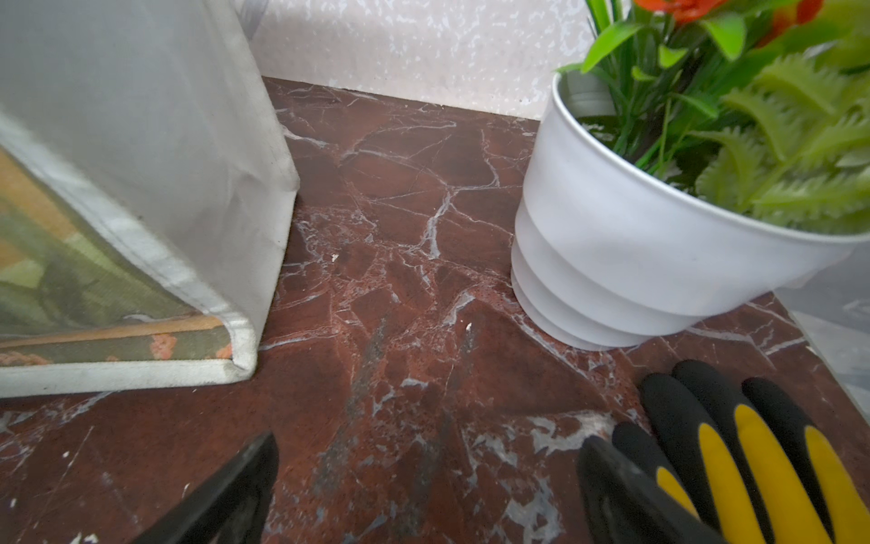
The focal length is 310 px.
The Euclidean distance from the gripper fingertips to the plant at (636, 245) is 4.0 inches.
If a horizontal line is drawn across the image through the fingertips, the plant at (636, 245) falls above it.
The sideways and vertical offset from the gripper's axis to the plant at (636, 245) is 3.1 inches to the right and 1.8 inches up.
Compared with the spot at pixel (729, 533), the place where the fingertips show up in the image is higher.
